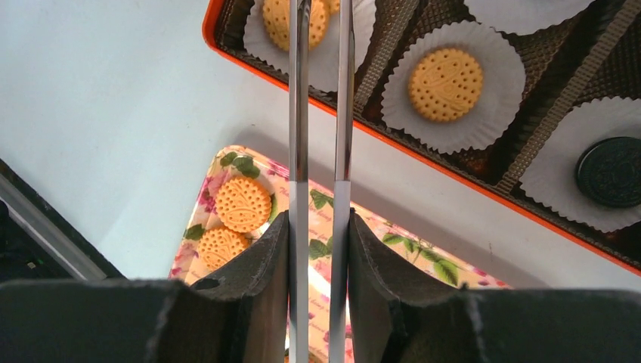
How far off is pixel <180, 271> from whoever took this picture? It's roughly 30.3 cm from the lens.
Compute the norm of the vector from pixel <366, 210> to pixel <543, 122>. Just about 12.9 cm.
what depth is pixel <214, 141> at Somewhere near 27.8 cm.
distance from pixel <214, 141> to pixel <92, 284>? My estimate is 25.7 cm.
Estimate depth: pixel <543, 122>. Around 18.6 cm.
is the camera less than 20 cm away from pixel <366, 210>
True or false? False.
